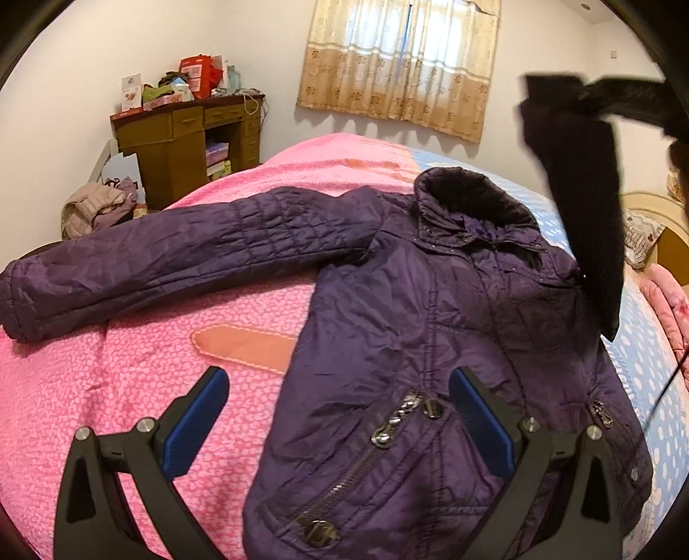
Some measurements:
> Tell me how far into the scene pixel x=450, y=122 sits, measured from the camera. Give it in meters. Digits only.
1.392
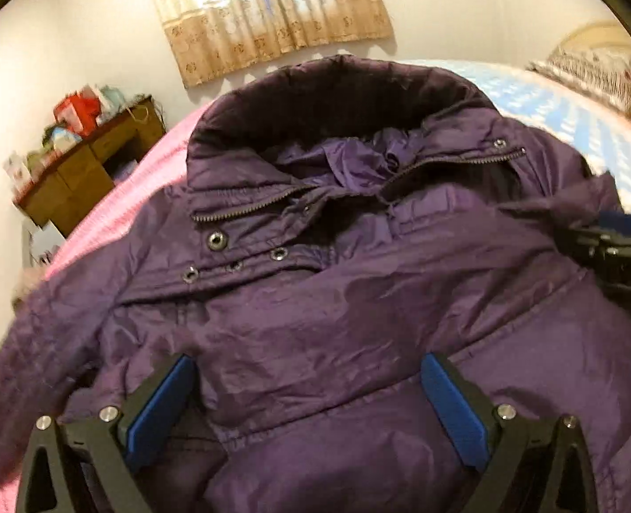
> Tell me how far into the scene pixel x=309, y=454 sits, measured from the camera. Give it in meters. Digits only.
0.076
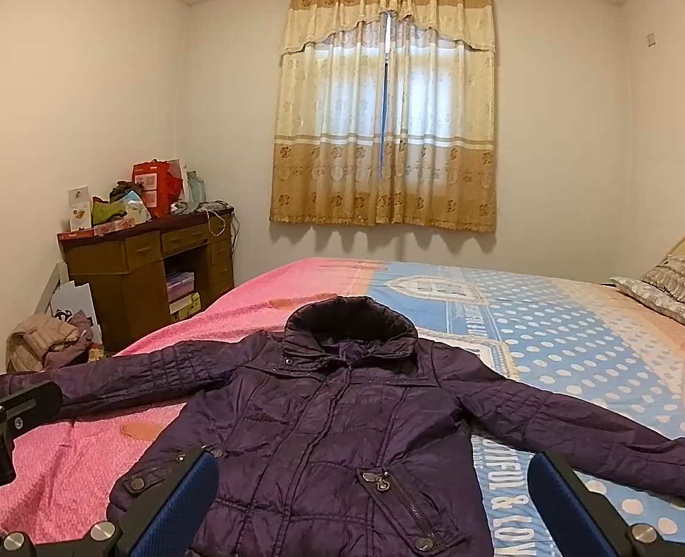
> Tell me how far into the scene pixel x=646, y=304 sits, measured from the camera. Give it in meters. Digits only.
0.962
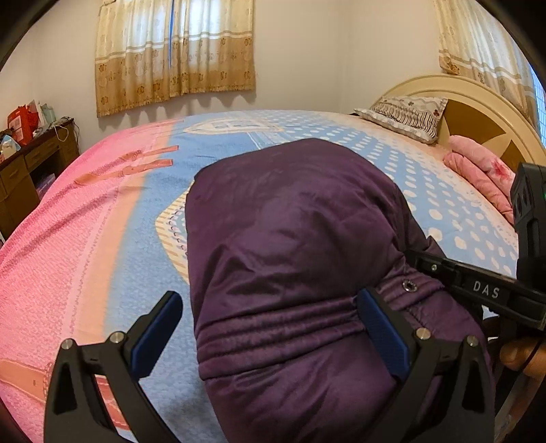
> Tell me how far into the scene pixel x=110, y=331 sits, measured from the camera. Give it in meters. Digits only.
0.127
